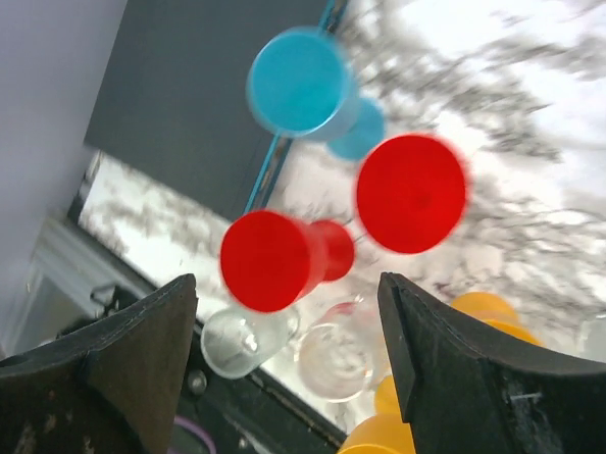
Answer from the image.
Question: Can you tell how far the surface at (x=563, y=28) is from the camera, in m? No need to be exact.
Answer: approx. 0.39 m

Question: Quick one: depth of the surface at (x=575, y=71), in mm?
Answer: approx. 382 mm

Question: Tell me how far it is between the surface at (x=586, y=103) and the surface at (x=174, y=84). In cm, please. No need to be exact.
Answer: approx. 46 cm

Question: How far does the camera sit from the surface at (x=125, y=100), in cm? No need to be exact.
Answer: approx. 55 cm

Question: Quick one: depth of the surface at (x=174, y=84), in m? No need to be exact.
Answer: approx. 0.51 m

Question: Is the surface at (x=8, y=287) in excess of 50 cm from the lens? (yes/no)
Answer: yes

